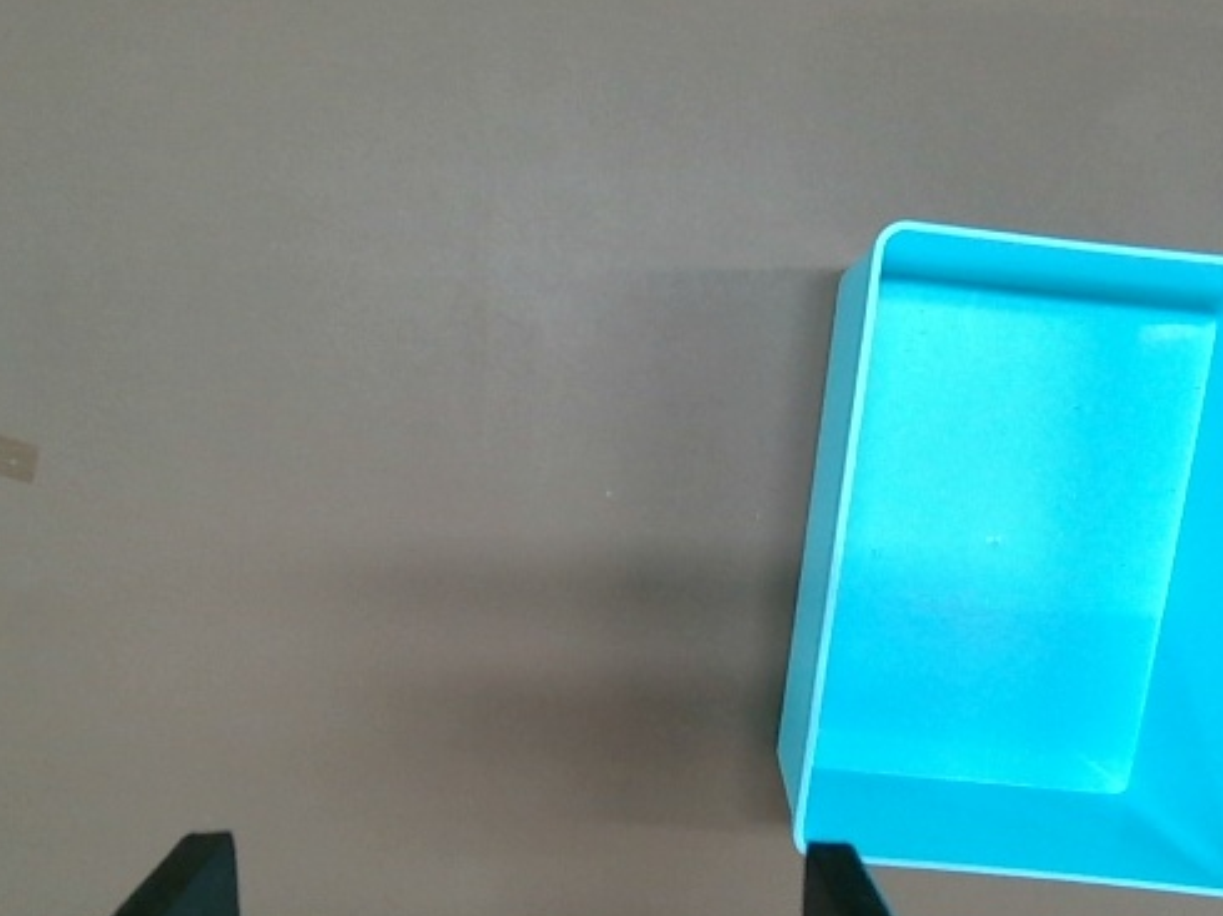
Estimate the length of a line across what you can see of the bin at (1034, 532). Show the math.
Real size ≈ 31.4 cm
Edges: (1032, 877), (1111, 245)
Size in the image = √((1111 - 1032)² + (877 - 245)²) = 637 px
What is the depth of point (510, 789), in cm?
58.4
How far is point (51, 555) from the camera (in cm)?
56.5
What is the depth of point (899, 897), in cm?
59.0
